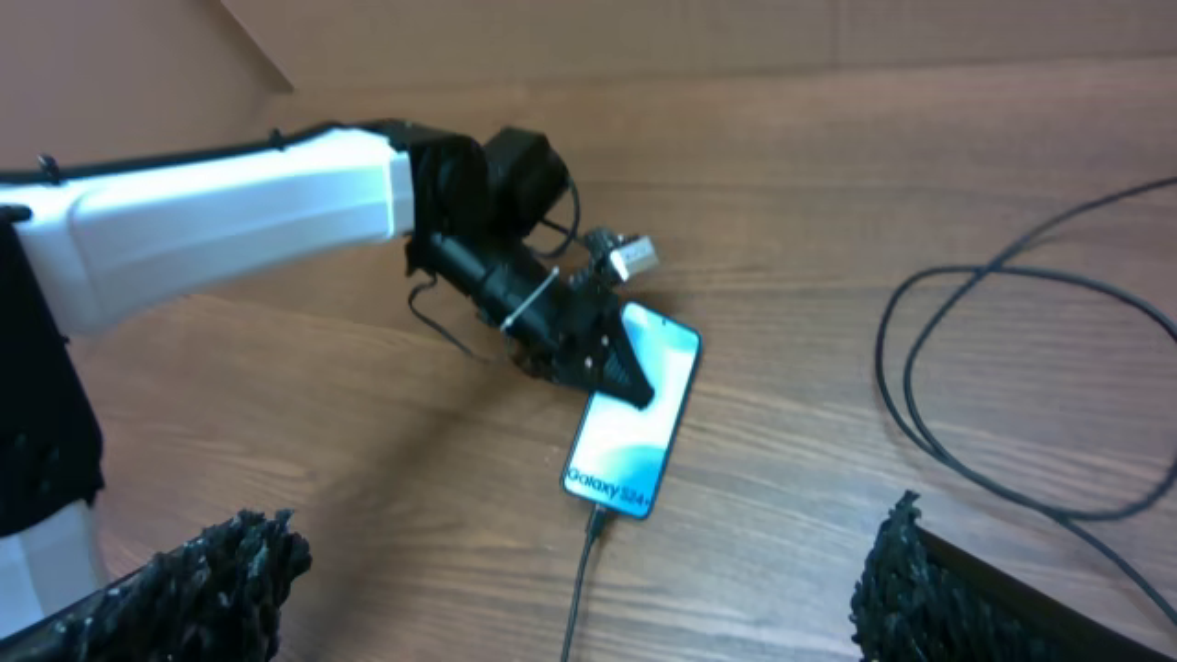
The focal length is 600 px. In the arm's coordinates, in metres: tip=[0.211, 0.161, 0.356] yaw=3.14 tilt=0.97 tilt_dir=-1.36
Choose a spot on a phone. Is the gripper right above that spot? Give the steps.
Phone: pixel (618, 453)
Going straight down, the gripper lands at: (746, 632)
Error right in the image ≈ -0.081 m
Error up in the image ≈ 0.126 m
Image right, in the arm's axes = (cos(yaw), sin(yaw)) = (cos(3.14), sin(3.14)) = (-1.000, 0.002)
Image up, in the arm's axes = (-sin(yaw), cos(yaw)) = (-0.002, -1.000)
Move = error right × image right + error up × image up = -0.081 × (-1.000, 0.002) + 0.126 × (-0.002, -1.000) = (0.081, -0.126) m
Target = tip + move = (0.211, 0.161) + (0.081, -0.126) = (0.292, 0.035) m
Length of the move = √(0.081² + (-0.126)²) = 0.150 m
Lined up (within 0.02 m)? 0.150 ≥ 0.02, so no
